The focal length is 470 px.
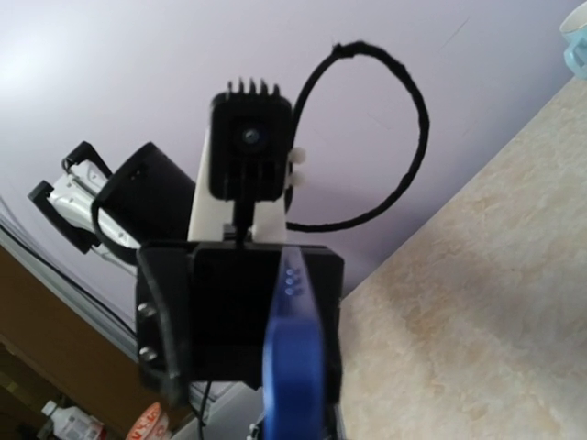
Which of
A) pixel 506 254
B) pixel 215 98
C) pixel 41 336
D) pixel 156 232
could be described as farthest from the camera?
pixel 41 336

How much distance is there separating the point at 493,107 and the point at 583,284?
42.2 cm

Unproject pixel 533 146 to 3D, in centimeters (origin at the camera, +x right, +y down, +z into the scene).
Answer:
(34.8, -10.5, 61.7)

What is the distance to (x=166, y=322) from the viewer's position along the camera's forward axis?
0.539 ft

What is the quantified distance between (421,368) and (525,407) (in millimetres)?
148

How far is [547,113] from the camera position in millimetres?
651

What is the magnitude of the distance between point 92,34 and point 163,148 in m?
0.213

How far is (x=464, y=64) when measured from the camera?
693 mm

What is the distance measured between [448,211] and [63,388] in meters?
1.462

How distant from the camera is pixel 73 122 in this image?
2.317ft

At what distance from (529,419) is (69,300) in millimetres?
738

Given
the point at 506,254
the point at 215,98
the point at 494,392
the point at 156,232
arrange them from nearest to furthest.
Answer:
the point at 215,98 < the point at 156,232 < the point at 494,392 < the point at 506,254

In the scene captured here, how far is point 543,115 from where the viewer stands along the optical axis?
65.7cm

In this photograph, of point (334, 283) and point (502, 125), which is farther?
point (502, 125)

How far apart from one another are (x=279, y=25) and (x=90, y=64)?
30.2 centimetres

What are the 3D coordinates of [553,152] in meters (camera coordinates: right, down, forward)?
(0.348, -0.089, 0.563)

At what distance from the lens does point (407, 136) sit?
722 mm

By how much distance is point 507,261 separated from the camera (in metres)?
0.488

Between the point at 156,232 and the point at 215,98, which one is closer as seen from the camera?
the point at 215,98

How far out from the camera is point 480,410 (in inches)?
14.45

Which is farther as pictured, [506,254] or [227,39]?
[227,39]

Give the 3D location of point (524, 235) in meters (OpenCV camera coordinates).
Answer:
(0.266, 0.017, 0.496)

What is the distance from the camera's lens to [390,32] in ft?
2.227
